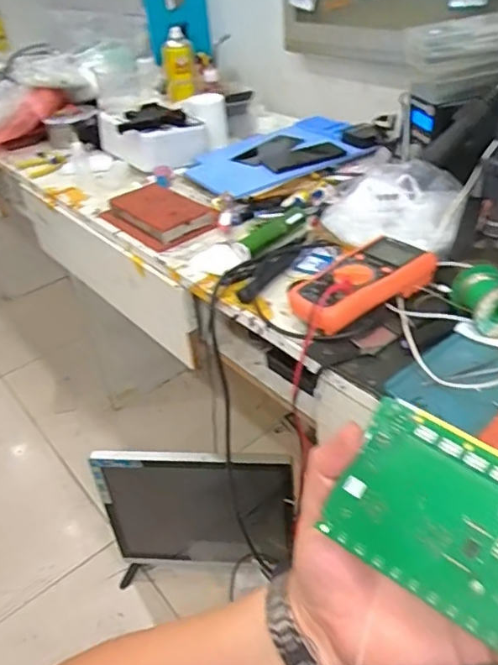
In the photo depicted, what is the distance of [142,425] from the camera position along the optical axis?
5.516 feet

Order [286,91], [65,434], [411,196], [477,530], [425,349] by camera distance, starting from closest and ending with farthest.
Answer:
[477,530]
[425,349]
[411,196]
[286,91]
[65,434]

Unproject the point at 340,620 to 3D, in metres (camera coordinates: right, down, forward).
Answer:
(0.050, 0.156, 0.298)

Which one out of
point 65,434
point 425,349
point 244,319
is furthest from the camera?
point 65,434

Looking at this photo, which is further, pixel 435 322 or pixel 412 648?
pixel 435 322

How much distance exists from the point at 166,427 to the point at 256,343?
0.88 meters

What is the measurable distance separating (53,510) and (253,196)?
101.6cm

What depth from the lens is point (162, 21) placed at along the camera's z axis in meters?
1.55

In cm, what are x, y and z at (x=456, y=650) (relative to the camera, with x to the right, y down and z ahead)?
(10.8, 16.5, 28.5)

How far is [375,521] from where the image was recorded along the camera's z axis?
0.29m

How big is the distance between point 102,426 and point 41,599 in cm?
51.6

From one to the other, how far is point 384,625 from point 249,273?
53.9cm

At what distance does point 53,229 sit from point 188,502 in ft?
2.20

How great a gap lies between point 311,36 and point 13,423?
57.16 inches

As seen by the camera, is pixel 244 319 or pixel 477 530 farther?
pixel 244 319

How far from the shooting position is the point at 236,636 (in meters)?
0.34

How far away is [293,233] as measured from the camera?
33.91 inches

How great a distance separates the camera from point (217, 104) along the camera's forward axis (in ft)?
3.89

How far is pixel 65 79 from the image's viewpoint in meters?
1.33

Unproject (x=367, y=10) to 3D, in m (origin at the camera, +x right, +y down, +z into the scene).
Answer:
(0.245, -0.666, 1.130)

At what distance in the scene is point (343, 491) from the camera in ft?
0.96

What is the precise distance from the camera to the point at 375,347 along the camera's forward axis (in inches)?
24.65

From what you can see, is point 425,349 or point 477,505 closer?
point 477,505
